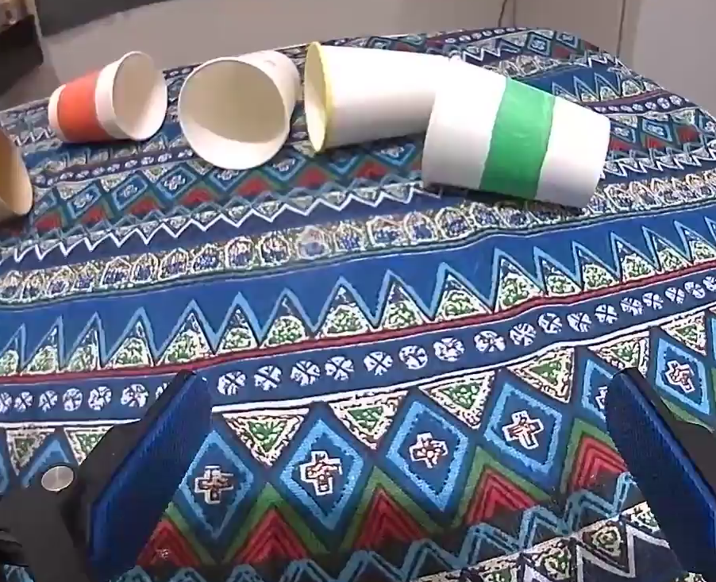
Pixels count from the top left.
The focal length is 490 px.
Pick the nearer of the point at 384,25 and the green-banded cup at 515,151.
green-banded cup at 515,151

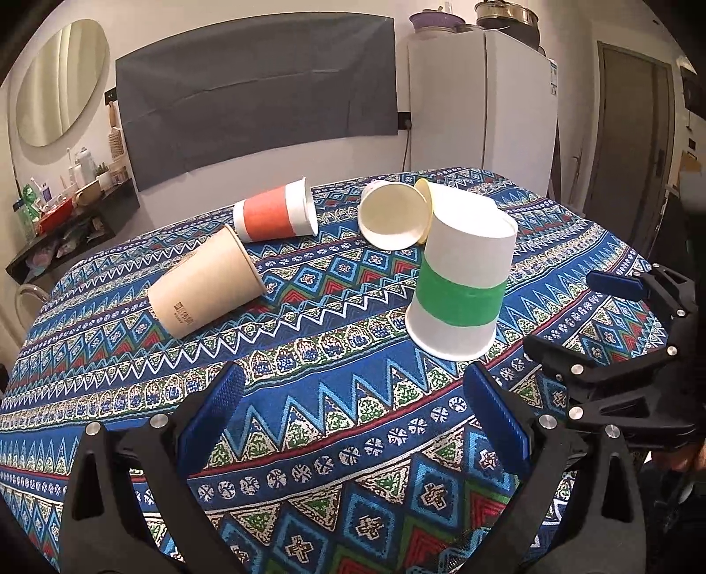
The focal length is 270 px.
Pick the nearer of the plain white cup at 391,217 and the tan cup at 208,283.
tan cup

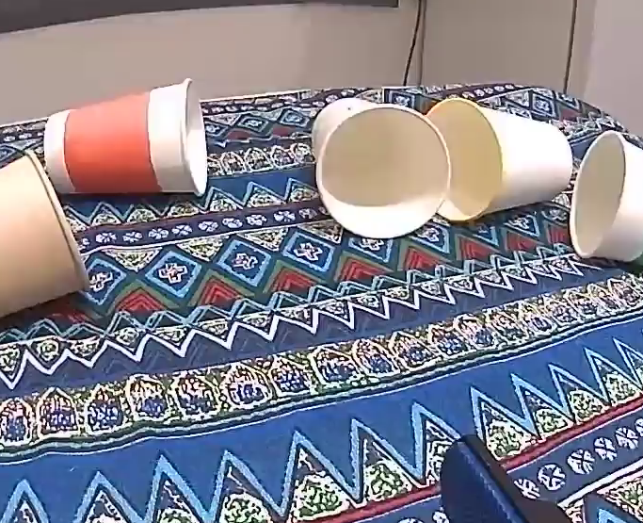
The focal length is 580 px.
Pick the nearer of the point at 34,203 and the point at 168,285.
point at 34,203

